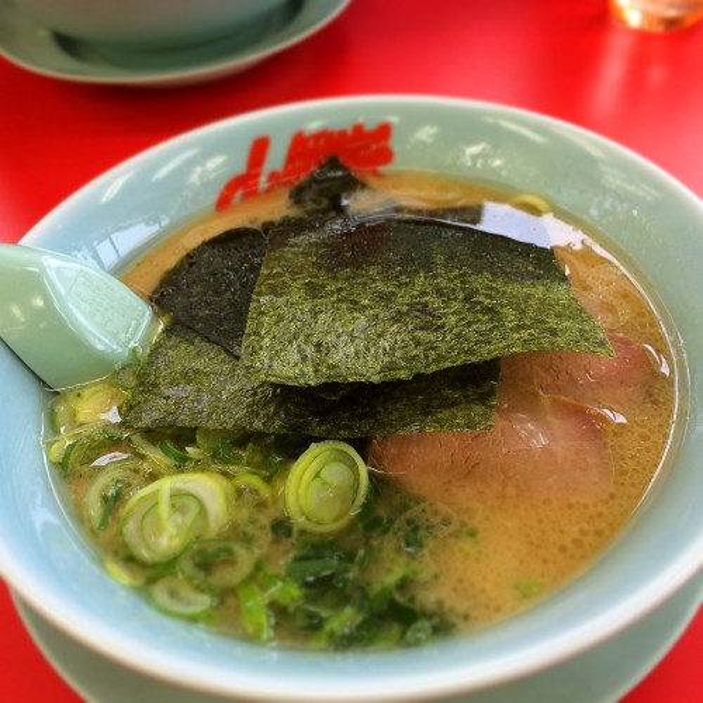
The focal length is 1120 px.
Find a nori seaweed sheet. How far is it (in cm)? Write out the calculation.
Position in the image: (291, 409)
Edges: (134, 387), (494, 409)
Size in the image = √((494 - 134)² + (409 - 387)²) = 361 px
True size ≈ 9.0 cm
Distance from the camera = focal length × true size / size in the image = 1120 × 9.0 / 361 = 27.9 cm
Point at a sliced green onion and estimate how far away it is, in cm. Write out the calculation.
Position in the image: (176, 515)
Edges: (124, 542), (231, 487)
Size in the image = √((231 - 124)² + (542 - 487)²) = 120 px
True size ≈ 2.9 cm
Distance from the camera = focal length × true size / size in the image = 1120 × 2.9 / 120 = 27.1 cm
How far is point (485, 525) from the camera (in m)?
0.27
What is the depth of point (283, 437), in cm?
28.4
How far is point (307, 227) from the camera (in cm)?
33.7
